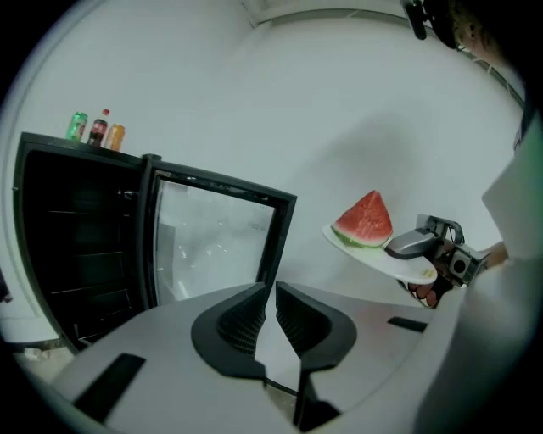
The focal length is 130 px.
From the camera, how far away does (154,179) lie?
9.79 inches

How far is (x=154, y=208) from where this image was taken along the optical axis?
0.890 feet
